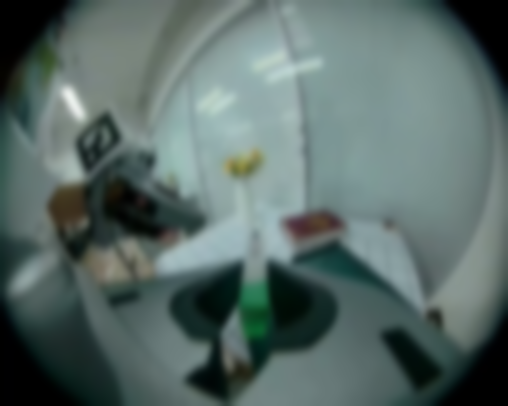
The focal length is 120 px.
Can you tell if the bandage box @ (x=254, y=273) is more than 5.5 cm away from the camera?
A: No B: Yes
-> B: Yes
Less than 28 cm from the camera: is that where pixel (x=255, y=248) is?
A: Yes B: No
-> A: Yes
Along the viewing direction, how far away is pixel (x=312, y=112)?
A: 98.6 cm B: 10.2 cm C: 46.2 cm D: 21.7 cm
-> C: 46.2 cm
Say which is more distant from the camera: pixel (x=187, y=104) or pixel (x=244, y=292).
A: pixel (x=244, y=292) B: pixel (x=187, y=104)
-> B: pixel (x=187, y=104)
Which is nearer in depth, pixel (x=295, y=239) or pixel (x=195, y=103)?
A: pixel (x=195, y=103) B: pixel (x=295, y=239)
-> B: pixel (x=295, y=239)
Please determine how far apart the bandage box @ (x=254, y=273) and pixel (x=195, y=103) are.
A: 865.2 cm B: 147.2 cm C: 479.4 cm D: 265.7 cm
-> B: 147.2 cm
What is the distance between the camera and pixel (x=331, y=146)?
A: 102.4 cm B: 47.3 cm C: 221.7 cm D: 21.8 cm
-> B: 47.3 cm
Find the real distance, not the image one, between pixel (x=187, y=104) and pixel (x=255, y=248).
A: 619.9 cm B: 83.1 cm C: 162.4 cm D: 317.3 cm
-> C: 162.4 cm
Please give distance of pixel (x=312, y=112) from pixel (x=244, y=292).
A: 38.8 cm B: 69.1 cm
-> B: 69.1 cm
